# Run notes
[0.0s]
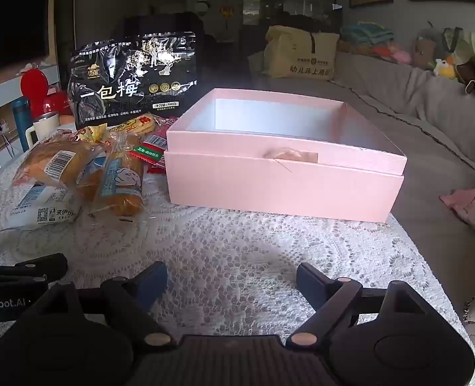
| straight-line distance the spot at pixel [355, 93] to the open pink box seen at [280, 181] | 144 centimeters. |
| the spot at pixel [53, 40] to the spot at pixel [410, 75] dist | 311 centimeters. |
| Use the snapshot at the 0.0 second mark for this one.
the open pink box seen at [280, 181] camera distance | 19 centimeters. |
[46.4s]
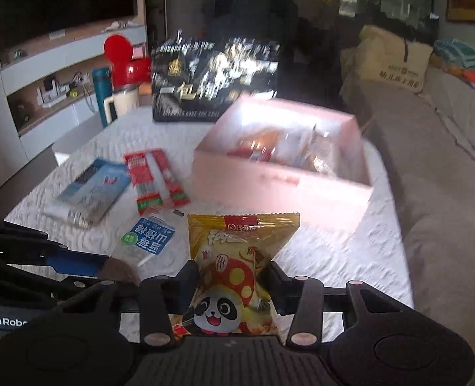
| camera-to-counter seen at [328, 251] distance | 25 centimeters. |
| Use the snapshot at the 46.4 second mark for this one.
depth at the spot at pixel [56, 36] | 134 centimeters. |
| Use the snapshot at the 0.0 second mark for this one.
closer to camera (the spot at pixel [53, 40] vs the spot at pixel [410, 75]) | The spot at pixel [410, 75]. |
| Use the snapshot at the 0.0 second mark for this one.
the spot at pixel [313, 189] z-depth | 19 centimeters. |
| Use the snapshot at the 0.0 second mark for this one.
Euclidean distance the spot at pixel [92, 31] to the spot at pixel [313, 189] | 355 centimeters. |
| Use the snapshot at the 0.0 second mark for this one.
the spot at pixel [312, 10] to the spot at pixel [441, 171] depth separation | 177 centimeters. |
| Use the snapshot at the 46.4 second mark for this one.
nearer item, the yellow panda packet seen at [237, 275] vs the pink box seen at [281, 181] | The yellow panda packet. |
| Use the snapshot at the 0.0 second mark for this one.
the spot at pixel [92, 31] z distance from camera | 231 centimeters. |
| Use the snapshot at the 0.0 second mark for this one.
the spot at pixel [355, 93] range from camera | 130 centimeters. |
